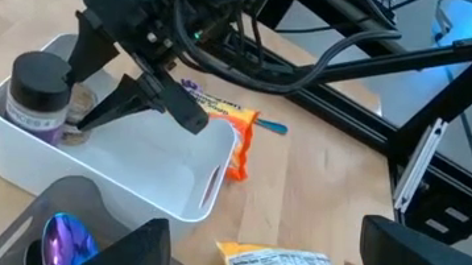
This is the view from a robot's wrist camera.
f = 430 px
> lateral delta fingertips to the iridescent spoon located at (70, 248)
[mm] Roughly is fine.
left by 125 millimetres
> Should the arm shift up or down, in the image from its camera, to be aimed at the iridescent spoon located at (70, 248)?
down
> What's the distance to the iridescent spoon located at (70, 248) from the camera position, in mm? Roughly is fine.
320 millimetres
